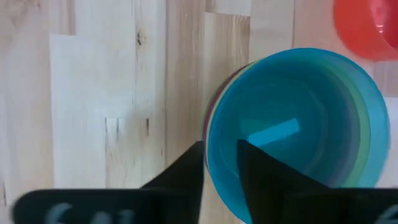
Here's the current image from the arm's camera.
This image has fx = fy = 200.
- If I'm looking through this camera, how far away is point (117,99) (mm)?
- Somewhere near 178 millimetres.
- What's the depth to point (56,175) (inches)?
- Point (56,175) sits about 7 inches away.
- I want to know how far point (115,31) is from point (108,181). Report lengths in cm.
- I'd say 13 centimetres.
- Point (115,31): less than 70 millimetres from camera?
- no
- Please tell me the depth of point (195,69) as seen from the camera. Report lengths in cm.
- 19 centimetres, roughly.
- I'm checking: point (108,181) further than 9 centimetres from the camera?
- yes
